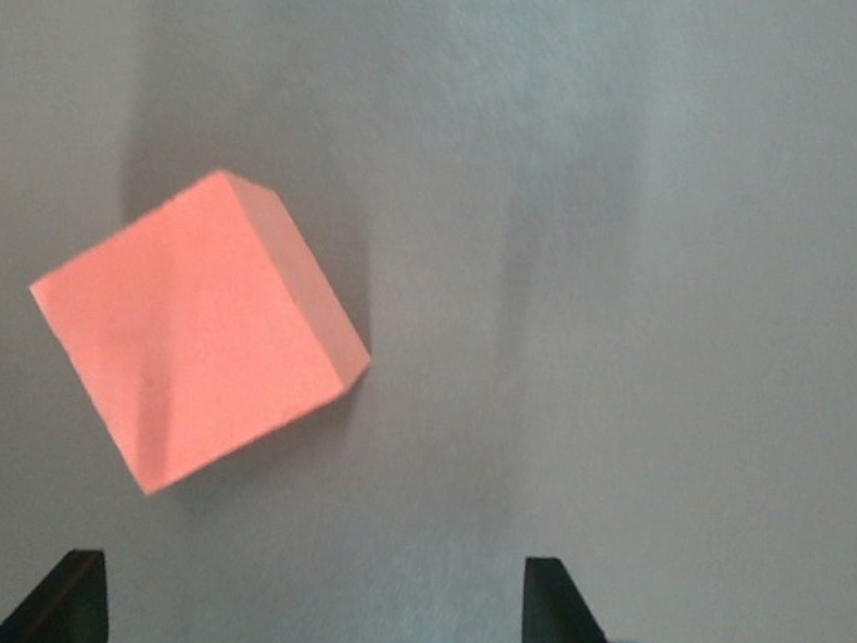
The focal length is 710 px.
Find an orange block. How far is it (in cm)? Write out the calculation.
Position in the image: (202, 326)
Opposite edges: (140, 221), (262, 433)
Apparent span = sqrt((262 - 140)^2 + (433 - 221)^2) = 245 px
True span: about 6.2 cm
Distance from the camera = focal length * true span / apparent span = 710 * 6.2 / 245 = 18.0 cm
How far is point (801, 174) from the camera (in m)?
0.210
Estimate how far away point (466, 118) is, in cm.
22.1
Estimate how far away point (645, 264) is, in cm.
21.8
